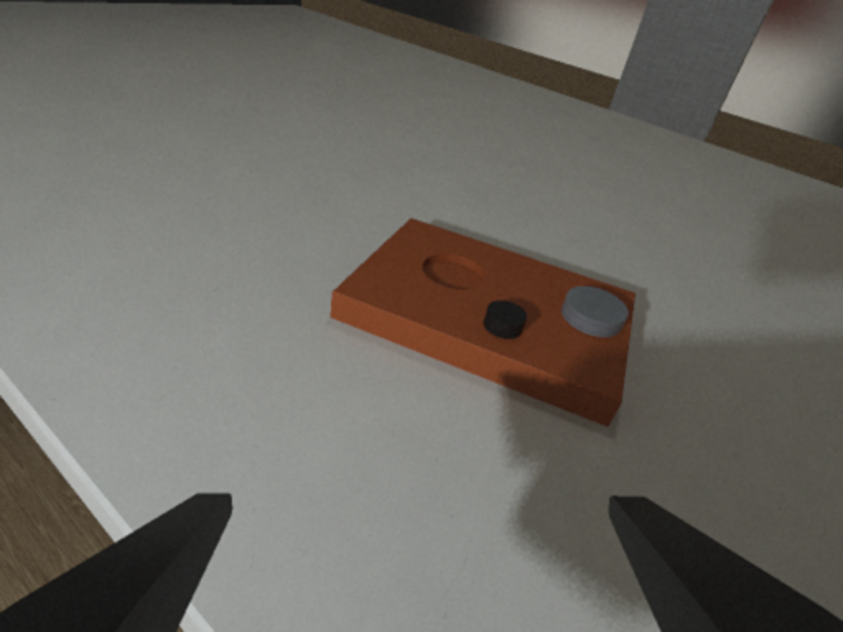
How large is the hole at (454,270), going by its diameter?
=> 3.9 centimetres
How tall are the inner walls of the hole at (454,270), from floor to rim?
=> 0.6 centimetres
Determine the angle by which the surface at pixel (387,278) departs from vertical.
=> 90°
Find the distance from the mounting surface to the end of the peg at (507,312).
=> 0.9 centimetres
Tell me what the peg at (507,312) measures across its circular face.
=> 2.1 centimetres
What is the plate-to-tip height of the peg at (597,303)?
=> 1.0 centimetres
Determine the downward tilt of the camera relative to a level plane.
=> 37°
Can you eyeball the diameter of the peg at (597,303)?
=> 3.4 centimetres
